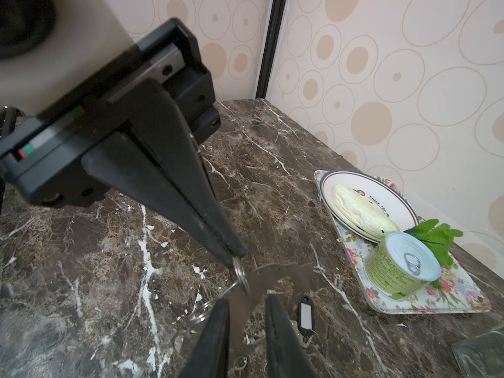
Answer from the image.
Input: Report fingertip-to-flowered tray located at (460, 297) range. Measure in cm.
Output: Around 44 cm.
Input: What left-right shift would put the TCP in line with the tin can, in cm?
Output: Right: 22 cm.
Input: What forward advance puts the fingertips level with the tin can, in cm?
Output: Around 15 cm.
